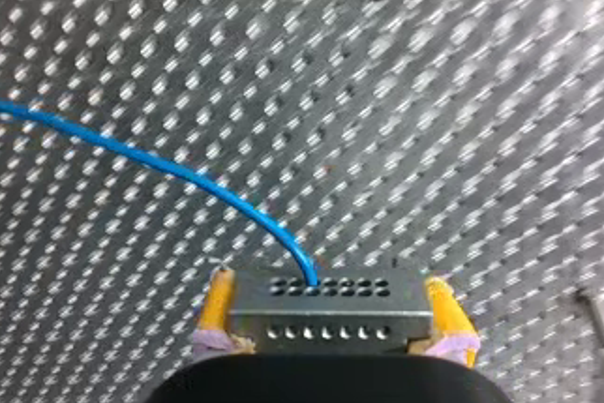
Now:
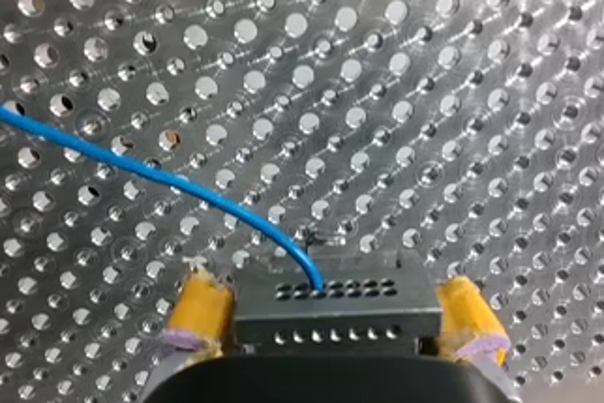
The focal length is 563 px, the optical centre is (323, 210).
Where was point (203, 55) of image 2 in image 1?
[512, 157]
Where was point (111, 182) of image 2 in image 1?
[427, 246]
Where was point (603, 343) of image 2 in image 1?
out of view
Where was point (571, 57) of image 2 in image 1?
out of view
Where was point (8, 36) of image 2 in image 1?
[368, 147]
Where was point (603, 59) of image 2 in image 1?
out of view
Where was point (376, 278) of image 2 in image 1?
moved
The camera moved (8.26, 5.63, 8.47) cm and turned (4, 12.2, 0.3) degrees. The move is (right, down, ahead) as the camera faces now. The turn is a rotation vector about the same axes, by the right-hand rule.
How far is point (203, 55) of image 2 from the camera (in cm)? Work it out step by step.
Match in image 1: (512, 157)
Lens distortion: small
Without the rotation = (512, 157) rotated by (-4, -12.2, -0.3) degrees = (385, 197)
Shift in x = 385 - 203 = 182 px
Pixels from centre = 385 - 323 = 62 px
Depth = (focal length * move right - pixels from centre * move ahead) / shift = (563 * 8.26 - 62 * 8.47) / 182 = (4650.38 - 525.14) / 182 = 4125.24 / 182 = 22.7 cm
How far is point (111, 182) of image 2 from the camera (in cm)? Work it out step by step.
Match in image 1: (427, 246)
Lens distortion: small
Without the rotation = (427, 246) rotated by (-4, -12.2, -0.3) degrees = (306, 285)
Shift in x = 306 - 111 = 195 px
Pixels from centre = 306 - 323 = -17 px
Depth = (focal length * move right - pixels from centre * move ahead) / shift = (563 * 8.26 - (-17) * 8.47) / 195 = (4650.38 - (-143.99)) / 195 = 4794.37 / 195 = 24.6 cm
